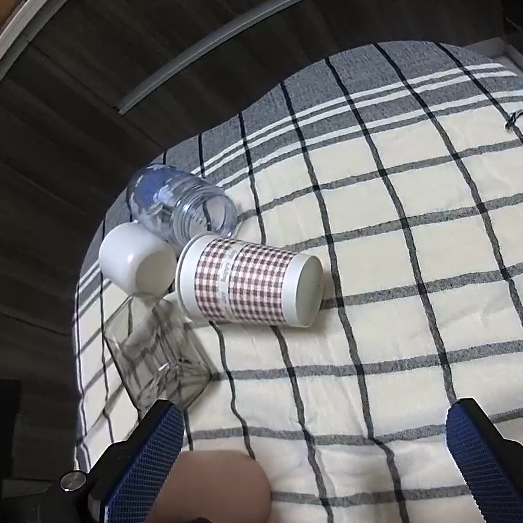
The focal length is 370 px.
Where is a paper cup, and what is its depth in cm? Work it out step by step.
Position in the image: (226, 278)
Edges: (176, 274), (321, 285)
Size in pixels = √((321 − 176)² + (285 − 274)²) = 145 px
True size ≈ 10.8 cm
Distance from the camera = focal length × true size / size in pixels = 370 × 10.8 / 145 = 27.6 cm
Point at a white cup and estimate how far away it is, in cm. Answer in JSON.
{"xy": [138, 262], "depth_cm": 31.8}
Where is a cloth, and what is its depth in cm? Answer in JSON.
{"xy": [478, 276], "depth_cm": 23.9}
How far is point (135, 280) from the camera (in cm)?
32.2
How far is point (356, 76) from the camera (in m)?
0.347
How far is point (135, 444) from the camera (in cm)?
8.5
